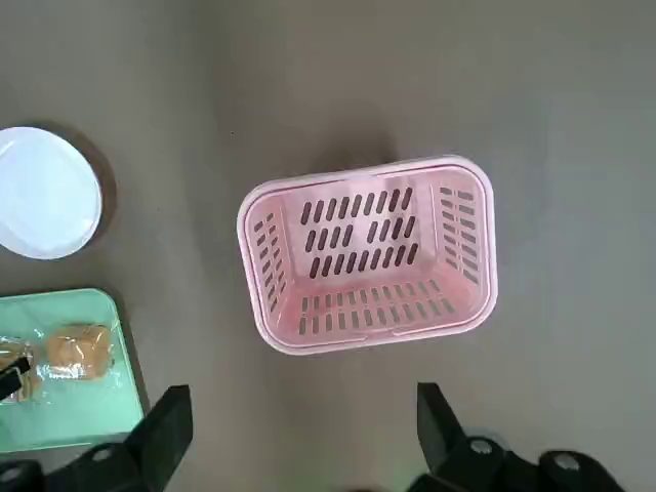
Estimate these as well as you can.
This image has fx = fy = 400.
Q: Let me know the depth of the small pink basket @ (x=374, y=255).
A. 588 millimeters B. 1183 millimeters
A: A
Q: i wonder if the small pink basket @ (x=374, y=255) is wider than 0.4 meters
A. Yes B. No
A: B
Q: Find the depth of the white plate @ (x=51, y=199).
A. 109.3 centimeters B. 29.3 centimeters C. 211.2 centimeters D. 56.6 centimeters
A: D
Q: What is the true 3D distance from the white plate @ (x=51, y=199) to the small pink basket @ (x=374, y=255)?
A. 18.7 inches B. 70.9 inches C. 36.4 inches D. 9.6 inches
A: A
